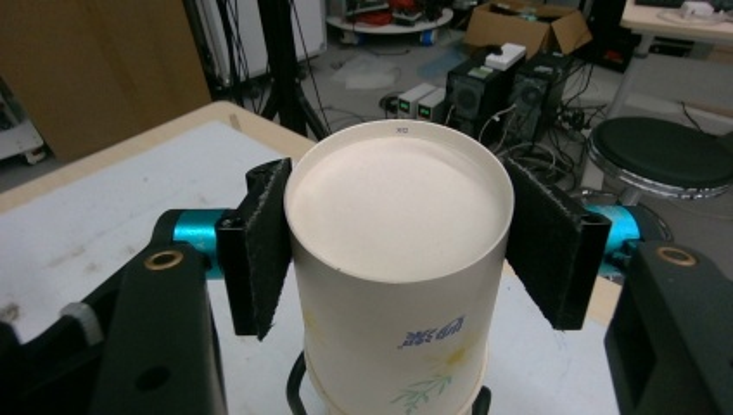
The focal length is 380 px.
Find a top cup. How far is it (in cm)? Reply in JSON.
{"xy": [401, 286], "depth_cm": 7.8}
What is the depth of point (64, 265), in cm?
39.5
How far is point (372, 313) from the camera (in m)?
0.084
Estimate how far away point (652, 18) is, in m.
0.988
